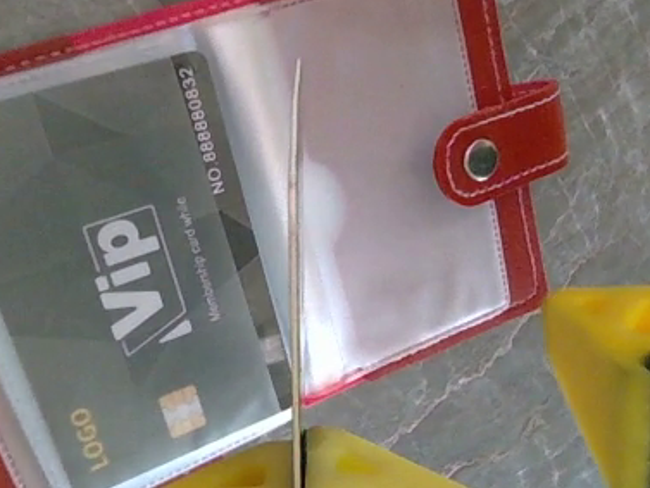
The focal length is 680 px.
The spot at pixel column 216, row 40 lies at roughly 14.2 cm from the camera.
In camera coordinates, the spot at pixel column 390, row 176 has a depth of 16.5 cm.
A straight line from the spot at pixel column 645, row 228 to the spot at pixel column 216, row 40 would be 16.7 cm long.
